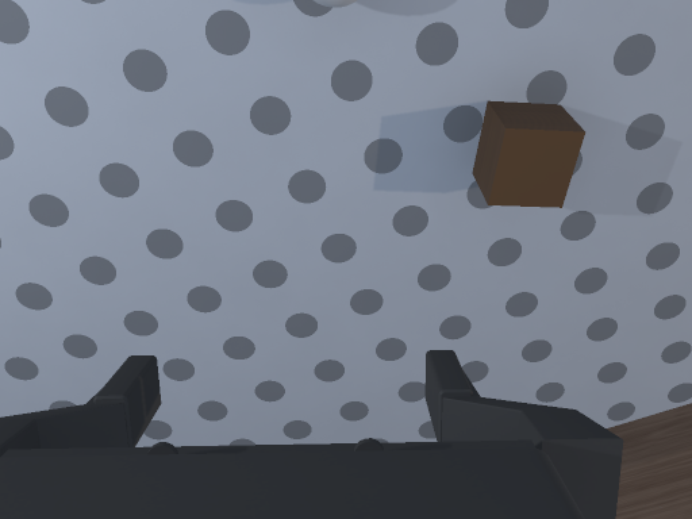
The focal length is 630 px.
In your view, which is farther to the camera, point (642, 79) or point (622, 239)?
point (622, 239)

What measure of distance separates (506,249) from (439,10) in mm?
156

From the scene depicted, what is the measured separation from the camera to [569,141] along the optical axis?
31.7cm

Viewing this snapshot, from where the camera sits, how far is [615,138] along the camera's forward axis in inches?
14.15

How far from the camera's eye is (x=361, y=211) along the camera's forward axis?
14.84 inches

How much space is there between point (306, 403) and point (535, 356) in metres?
0.17

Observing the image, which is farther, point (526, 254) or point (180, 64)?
point (526, 254)

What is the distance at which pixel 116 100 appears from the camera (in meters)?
0.33

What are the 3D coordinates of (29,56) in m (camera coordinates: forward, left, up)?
(0.314, 0.159, 0.102)

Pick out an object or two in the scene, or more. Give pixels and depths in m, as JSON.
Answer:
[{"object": "block", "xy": [526, 154], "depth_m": 0.320}]

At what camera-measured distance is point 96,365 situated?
435mm

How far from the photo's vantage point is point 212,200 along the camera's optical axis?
36.7cm

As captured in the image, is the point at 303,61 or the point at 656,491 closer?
the point at 303,61

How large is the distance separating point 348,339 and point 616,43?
245 millimetres

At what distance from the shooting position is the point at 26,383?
44.1cm

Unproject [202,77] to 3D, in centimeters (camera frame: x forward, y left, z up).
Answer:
(32.5, 7.5, 9.4)

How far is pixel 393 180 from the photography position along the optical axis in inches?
14.42

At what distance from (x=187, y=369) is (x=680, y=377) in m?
0.37
